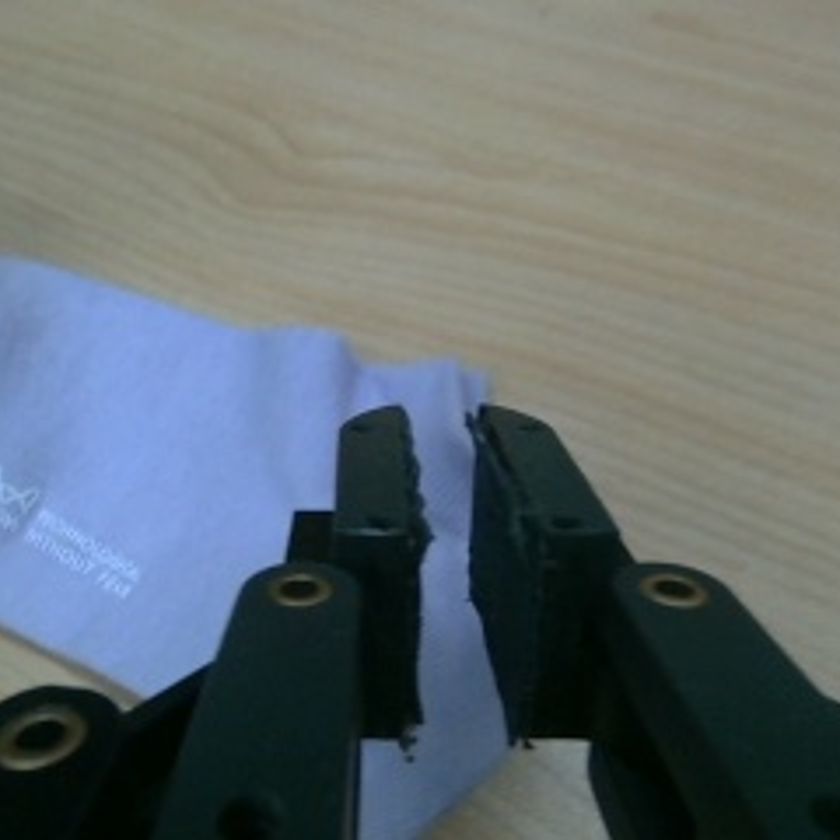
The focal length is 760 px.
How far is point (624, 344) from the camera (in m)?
0.18
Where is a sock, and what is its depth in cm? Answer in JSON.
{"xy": [71, 439], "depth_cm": 17.4}
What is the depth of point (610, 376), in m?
0.17
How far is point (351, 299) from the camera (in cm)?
19.5
